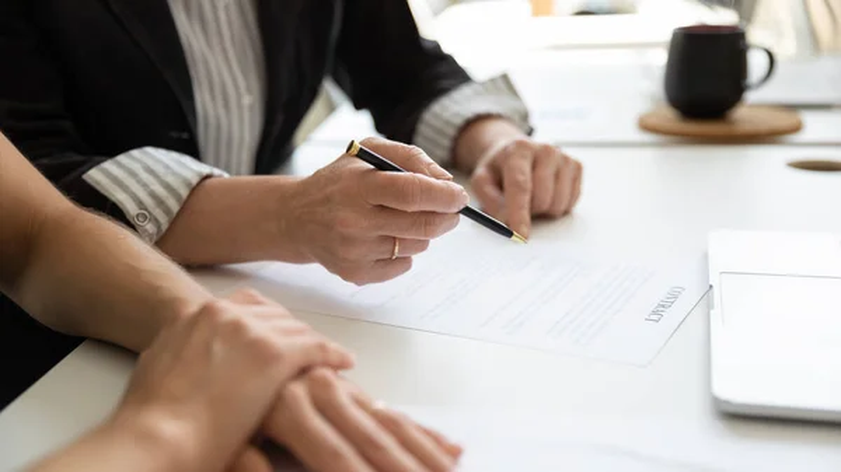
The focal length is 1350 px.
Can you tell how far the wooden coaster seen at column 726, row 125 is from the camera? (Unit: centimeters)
about 130.3 cm
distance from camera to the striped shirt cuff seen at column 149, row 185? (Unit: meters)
about 0.957 m
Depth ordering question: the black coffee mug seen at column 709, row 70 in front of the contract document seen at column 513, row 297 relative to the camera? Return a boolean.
false
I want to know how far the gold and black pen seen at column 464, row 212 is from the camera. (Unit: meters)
about 0.905 m
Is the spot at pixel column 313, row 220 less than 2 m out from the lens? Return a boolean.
true
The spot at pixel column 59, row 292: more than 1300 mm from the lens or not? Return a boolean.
false
